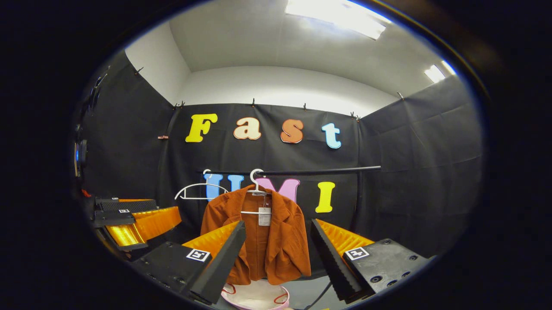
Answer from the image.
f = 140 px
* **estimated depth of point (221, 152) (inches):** 41.1
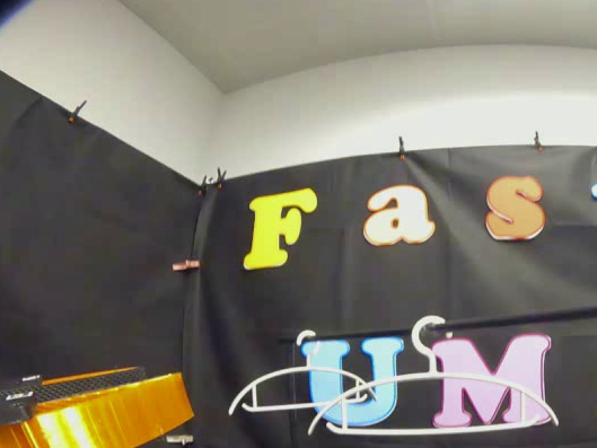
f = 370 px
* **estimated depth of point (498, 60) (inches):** 73.2
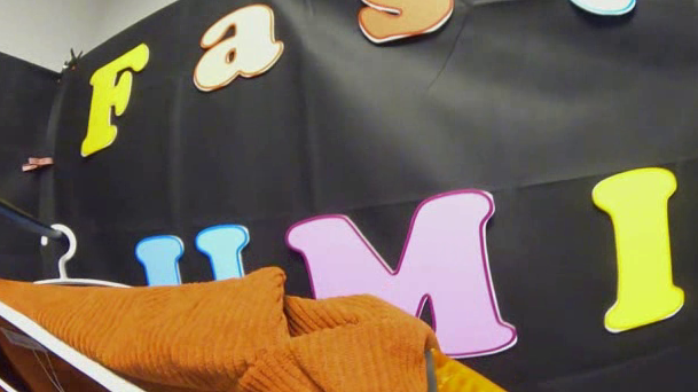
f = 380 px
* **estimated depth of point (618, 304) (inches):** 17.0
